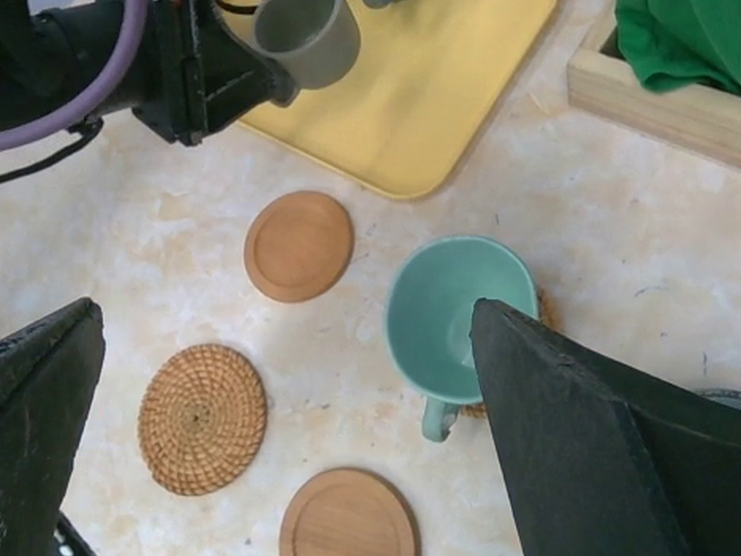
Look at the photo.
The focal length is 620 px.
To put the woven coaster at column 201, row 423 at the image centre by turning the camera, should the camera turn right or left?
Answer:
left
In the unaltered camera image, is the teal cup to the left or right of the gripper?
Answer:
right
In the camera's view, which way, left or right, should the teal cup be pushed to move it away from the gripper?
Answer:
right
